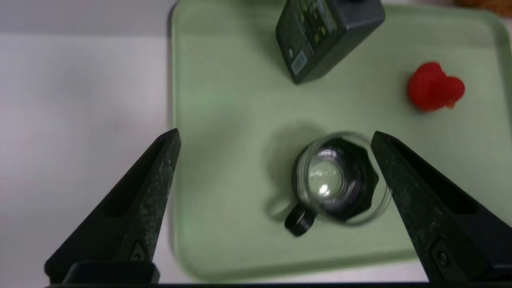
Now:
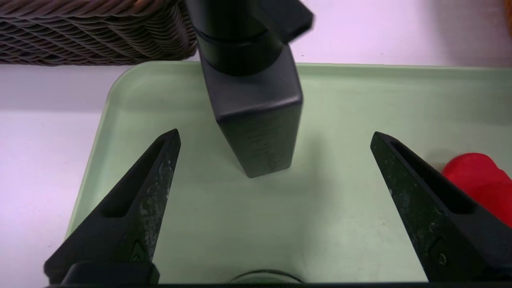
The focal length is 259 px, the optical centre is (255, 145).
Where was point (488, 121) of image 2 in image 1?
[435, 44]
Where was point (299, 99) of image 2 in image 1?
[385, 18]
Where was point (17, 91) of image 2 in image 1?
[62, 15]
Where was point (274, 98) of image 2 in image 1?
[374, 17]
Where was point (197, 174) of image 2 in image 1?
[259, 85]
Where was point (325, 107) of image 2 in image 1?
hidden
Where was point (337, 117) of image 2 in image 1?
hidden
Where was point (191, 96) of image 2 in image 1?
[240, 23]
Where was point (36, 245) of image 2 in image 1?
[139, 148]
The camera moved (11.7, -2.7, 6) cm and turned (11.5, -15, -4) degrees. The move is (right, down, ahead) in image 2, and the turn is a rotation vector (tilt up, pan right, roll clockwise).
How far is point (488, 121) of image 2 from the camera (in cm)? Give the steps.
Match in image 1: (435, 44)
Lens distortion: small
Corrected for the turn = (435, 44) rotated by (-11.5, 15, 4) degrees = (551, 100)
Parallax in x = 551 - 488 = 63 px
Pixels from centre = 551 - 255 = 296 px
Depth = (focal length * move right - pixels from centre * move ahead) / parallax = (259 * 11.7 - 296 * 6) / 63 = (3030.3 - 1776) / 63 = 1254.3 / 63 = 19.9 cm
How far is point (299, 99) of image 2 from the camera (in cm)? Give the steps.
Match in image 1: (385, 18)
Lens distortion: small
Corrected for the turn = (385, 18) rotated by (-11.5, 15, 4) degrees = (478, 73)
Parallax in x = 478 - 299 = 179 px
Pixels from centre = 478 - 255 = 223 px
Depth = (focal length * move right - pixels from centre * move ahead) / parallax = (259 * 11.7 - 223 * 6) / 179 = (3030.3 - 1338) / 179 = 1692.3 / 179 = 9.5 cm
